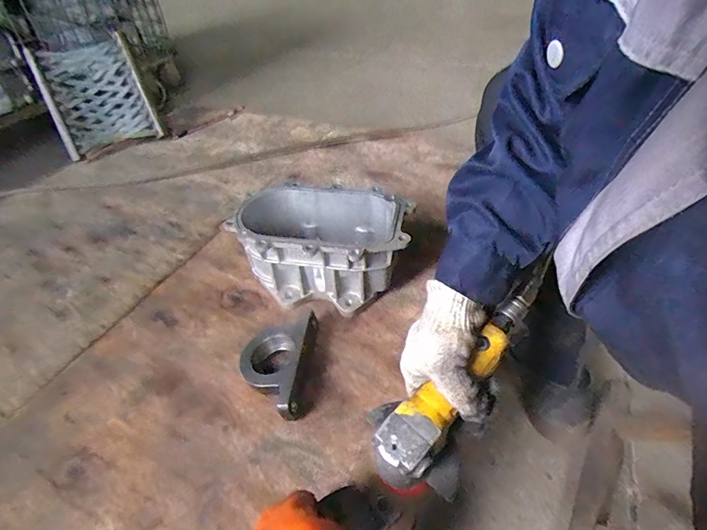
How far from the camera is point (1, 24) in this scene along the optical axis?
4.240 feet

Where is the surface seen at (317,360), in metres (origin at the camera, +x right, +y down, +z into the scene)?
(-0.050, 0.133, 0.558)

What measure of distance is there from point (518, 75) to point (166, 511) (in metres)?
0.548

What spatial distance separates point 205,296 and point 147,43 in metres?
1.168

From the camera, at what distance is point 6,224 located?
36.08 inches

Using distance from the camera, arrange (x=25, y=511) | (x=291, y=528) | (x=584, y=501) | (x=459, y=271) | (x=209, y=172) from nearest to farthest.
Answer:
(x=291, y=528)
(x=459, y=271)
(x=25, y=511)
(x=584, y=501)
(x=209, y=172)

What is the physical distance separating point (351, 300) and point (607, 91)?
41.7 centimetres

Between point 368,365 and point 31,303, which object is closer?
point 368,365

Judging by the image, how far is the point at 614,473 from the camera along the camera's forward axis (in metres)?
0.519

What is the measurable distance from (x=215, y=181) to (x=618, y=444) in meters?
0.904

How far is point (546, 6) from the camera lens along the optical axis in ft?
0.965

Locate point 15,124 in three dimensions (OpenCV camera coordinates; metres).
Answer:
(-1.031, -0.429, 1.224)

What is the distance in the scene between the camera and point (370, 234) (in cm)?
68.3

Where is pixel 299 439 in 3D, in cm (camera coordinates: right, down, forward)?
(-6.5, 21.0, 48.3)

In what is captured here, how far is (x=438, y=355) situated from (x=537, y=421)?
1.086 ft

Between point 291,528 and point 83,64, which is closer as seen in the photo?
point 291,528

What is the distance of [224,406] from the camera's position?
0.518 metres

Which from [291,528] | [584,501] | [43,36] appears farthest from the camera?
[43,36]

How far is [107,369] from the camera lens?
1.883 ft

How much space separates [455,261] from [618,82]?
0.601 feet

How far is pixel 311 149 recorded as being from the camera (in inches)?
39.84

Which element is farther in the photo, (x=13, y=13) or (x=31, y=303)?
(x=13, y=13)

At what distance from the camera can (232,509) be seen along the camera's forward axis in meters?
0.433
